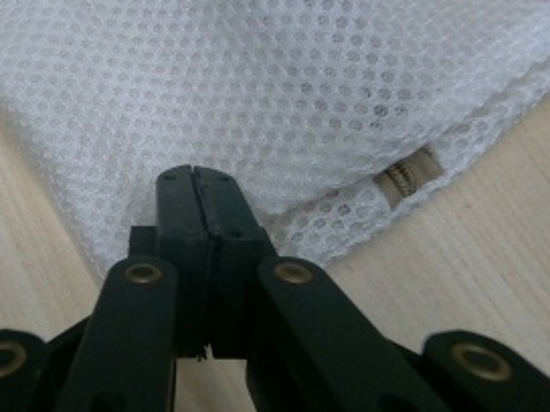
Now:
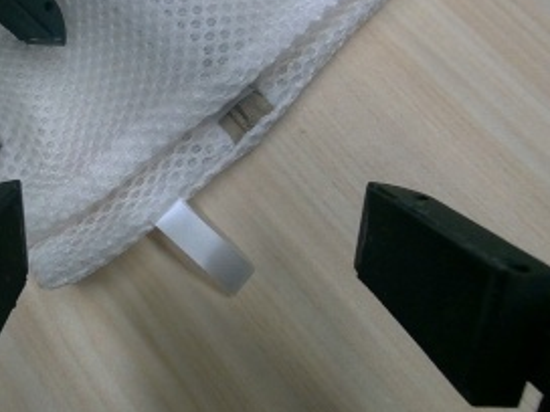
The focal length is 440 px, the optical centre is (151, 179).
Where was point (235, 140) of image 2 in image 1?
[392, 206]
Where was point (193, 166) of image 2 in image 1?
[337, 230]
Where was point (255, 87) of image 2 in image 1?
[426, 145]
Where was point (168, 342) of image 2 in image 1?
out of view
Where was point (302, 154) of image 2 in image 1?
[465, 233]
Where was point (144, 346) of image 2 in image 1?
out of view
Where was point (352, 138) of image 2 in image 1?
[532, 224]
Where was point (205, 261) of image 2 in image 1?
hidden
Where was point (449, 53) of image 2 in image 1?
out of view
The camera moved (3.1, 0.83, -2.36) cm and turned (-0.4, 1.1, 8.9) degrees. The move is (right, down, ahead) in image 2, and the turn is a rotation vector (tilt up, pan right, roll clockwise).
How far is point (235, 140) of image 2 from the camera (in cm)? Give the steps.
Same point in image 1: (392, 206)
Lens distortion: small
Corrected for the turn = (392, 206) rotated by (0.4, -1.1, -8.9) degrees = (382, 166)
Parallax in x = 382 − 235 = 147 px
Pixels from centre = 382 − 151 = 231 px
Depth = (focal length × move right − pixels from centre × move ahead) / parallax = (440 × 3.1 − 231 × (-2.36)) / 147 = (1364 − (-545.16)) / 147 = 1909.16 / 147 = 13.0 cm
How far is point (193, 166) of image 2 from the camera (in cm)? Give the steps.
Same point in image 1: (337, 230)
Lens distortion: small
Corrected for the turn = (337, 230) rotated by (0.4, -1.1, -8.9) degrees = (332, 198)
Parallax in x = 332 − 193 = 139 px
Pixels from centre = 332 − 151 = 181 px
Depth = (focal length × move right − pixels from centre × move ahead) / parallax = (440 × 3.1 − 181 × (-2.36)) / 139 = (1364 − (-427.16)) / 139 = 1791.16 / 139 = 12.9 cm
